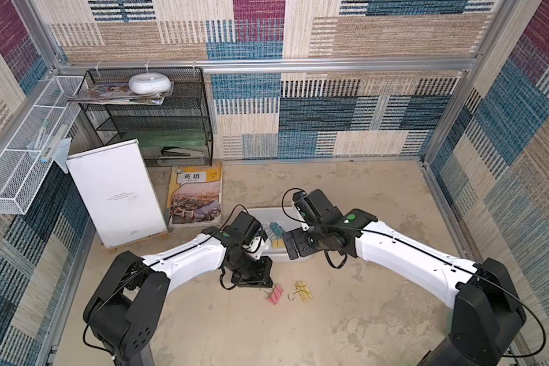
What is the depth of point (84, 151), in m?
0.854
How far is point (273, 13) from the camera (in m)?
0.864
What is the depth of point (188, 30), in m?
0.890
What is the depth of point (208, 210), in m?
1.078
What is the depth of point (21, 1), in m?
0.799
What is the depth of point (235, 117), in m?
1.134
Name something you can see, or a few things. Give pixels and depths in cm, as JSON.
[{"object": "white round device", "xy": [150, 84], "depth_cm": 87.7}, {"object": "black stapler", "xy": [169, 150], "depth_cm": 112.4}, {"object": "black mesh shelf rack", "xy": [175, 132], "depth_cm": 111.5}, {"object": "magazine on shelf", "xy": [121, 93], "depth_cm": 91.7}]
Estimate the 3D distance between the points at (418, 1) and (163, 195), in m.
0.914
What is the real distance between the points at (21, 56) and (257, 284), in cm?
80.7
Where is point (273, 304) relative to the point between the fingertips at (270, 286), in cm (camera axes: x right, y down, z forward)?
0.7, 4.9, 0.5
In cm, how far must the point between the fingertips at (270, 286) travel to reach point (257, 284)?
8.6
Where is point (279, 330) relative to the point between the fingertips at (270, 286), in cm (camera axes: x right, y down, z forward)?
2.1, 11.1, -1.2
